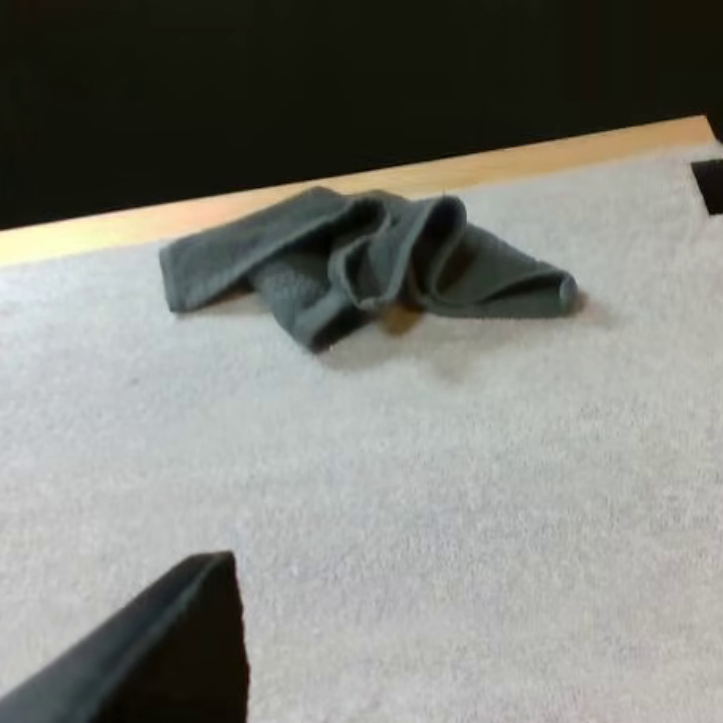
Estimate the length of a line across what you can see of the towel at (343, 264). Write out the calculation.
Real size ≈ 23.0 cm
Edge pixels: (165, 289), (505, 242)
Apparent size = sqrt((505 - 165)^2 + (289 - 242)^2) = 343 px
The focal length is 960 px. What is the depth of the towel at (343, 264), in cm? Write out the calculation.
Depth = focal length * real size / apparent size = 960 * 23.0 / 343 = 64.4 cm
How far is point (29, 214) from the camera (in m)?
1.29
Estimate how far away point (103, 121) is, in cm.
120.0
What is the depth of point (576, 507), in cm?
47.0
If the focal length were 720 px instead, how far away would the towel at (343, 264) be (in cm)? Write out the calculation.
Depth = focal length * real size / apparent size = 720 * 23.0 / 343 = 48.3 cm
